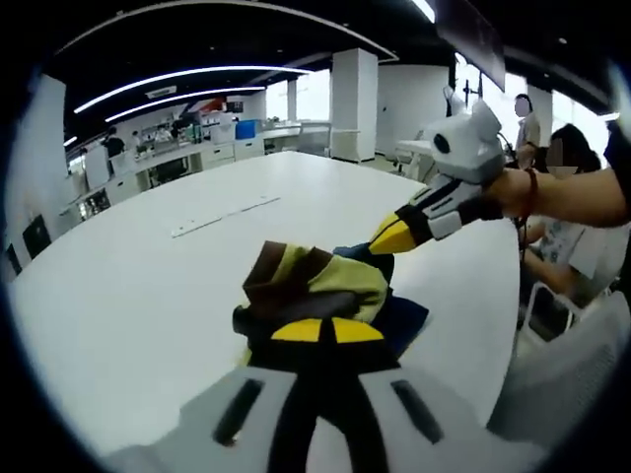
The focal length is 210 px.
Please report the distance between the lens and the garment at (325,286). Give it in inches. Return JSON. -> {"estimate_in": 6.9}
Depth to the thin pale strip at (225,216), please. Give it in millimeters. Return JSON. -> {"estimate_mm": 449}
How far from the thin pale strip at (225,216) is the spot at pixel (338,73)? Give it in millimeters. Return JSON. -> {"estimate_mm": 4776}
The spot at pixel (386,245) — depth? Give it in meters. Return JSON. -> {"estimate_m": 0.204}
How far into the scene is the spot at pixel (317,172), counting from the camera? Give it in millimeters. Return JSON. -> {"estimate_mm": 754}
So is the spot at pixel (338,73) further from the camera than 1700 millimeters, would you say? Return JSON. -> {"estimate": true}
